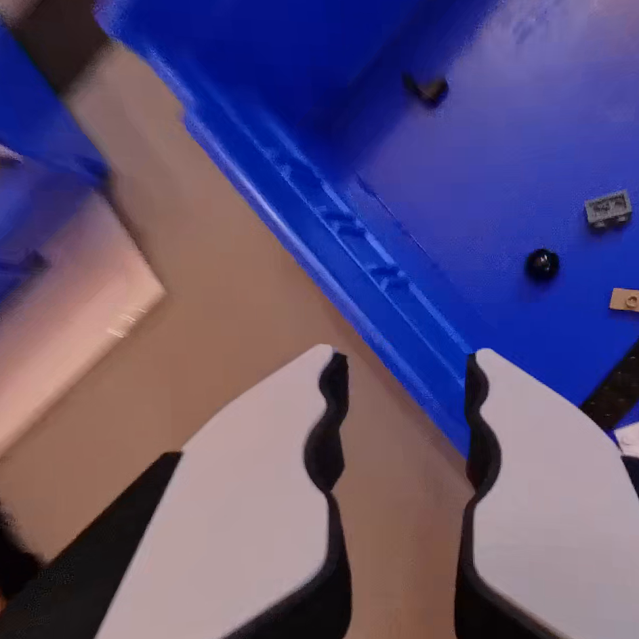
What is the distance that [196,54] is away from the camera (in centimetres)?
19.1

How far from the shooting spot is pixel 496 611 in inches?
2.38

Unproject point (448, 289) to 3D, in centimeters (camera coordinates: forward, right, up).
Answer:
(23.2, 5.8, 1.1)

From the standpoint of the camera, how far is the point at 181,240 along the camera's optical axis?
0.289 meters

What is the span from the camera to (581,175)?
0.213 meters

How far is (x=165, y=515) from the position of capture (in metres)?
0.081

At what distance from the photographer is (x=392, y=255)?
0.685 ft

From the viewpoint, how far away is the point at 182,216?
11.33 inches

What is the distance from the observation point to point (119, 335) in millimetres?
308

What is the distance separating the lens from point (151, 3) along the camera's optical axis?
173 millimetres
